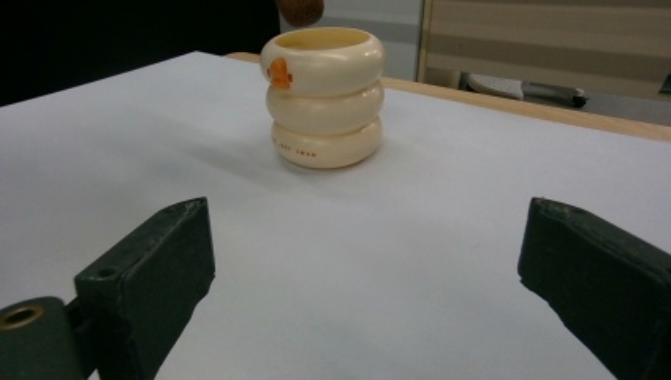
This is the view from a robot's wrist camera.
What's the distance to the spot at column 424, row 304 from the camera position? Report lengths in cm. No need to be exact. Leave out the unit.
Answer:
19
What's the distance to the spot at column 399, row 212 from the camera position? Report lengths in cm. No need to be exact. Leave out the unit.
Answer:
25
What's the distance to the spot at column 405, row 331 from the camera position? Report lengths in cm. No need to be exact. Leave out the unit.
Answer:
17
What's the distance to the spot at column 561, row 182 from the camera position? Report lengths in cm. No need to be exact. Leave out the unit.
Answer:
27
What's the distance to the spot at column 280, row 62 from the camera position? Report lengths in cm. No need to be exact. Leave out the unit.
Answer:
25
